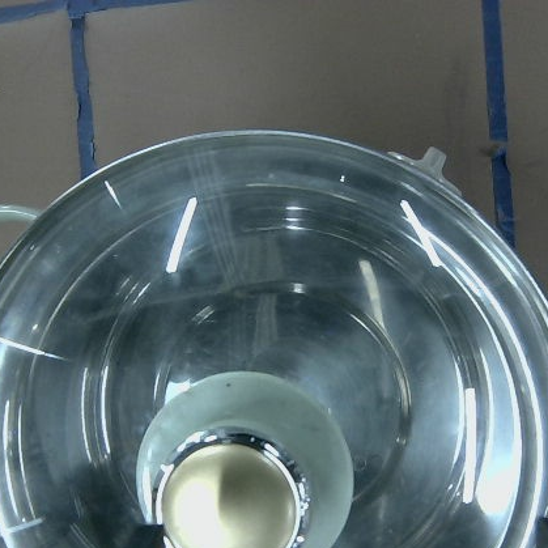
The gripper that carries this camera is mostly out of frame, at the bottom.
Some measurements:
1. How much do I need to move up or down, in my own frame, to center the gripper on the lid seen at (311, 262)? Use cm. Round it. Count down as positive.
-7
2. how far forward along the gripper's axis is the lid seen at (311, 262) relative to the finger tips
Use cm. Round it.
14
